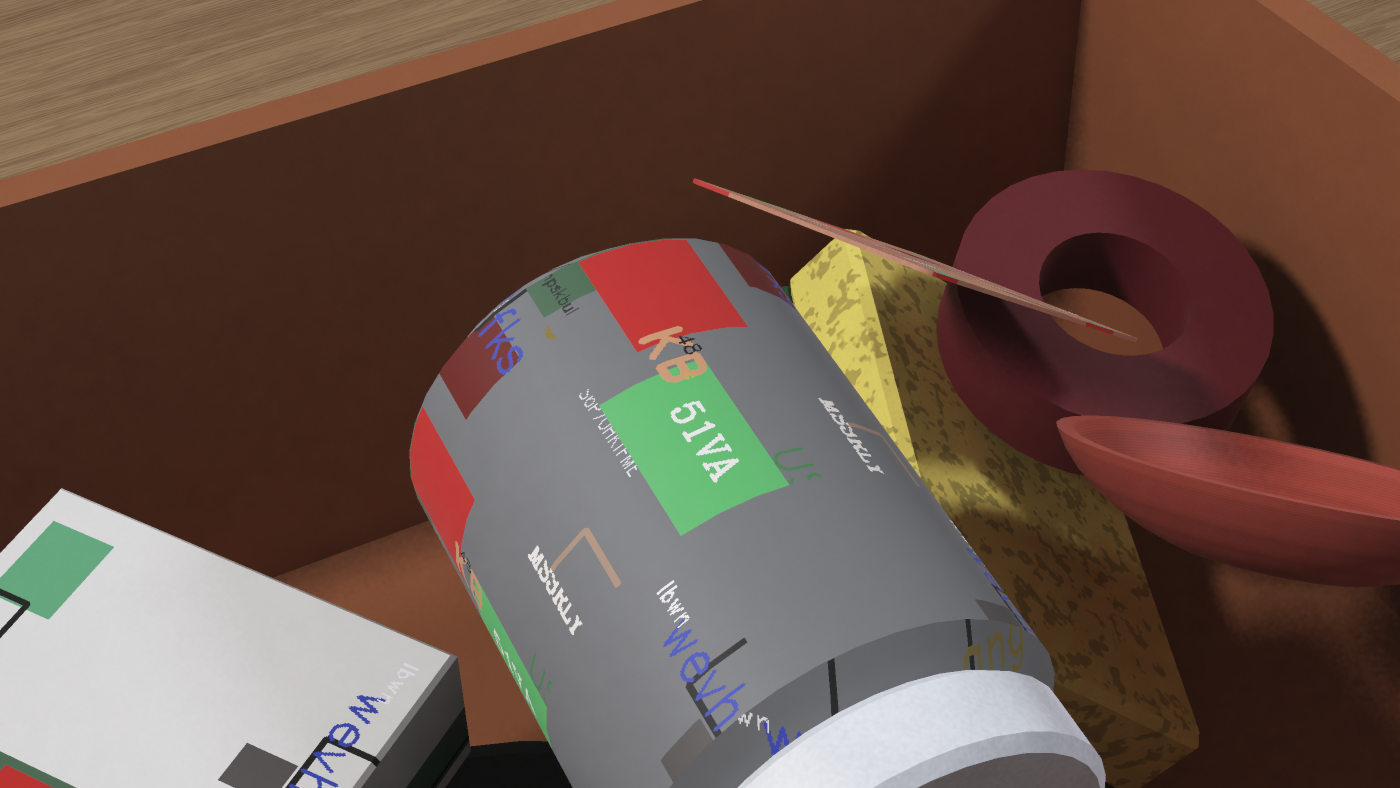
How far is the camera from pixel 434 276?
489mm

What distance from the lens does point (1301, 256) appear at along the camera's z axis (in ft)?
1.611

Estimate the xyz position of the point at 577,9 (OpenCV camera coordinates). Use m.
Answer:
(-0.124, -0.390, 2.307)

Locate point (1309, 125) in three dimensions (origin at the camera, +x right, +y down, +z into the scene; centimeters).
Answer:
(12.7, -5.6, 47.4)

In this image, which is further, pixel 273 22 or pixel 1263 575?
pixel 273 22

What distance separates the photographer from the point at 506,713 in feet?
1.592

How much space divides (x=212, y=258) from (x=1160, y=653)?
208 mm

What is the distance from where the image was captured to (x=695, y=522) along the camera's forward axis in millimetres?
320

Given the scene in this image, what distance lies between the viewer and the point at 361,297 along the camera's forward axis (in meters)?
0.483

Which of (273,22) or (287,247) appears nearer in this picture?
(287,247)

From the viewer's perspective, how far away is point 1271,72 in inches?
18.88

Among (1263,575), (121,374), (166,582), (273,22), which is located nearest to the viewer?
(166,582)

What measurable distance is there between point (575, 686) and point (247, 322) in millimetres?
176

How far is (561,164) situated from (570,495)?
0.170 meters

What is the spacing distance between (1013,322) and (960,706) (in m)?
0.170

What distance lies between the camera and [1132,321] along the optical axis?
56.1 cm

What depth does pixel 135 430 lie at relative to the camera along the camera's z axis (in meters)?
0.475
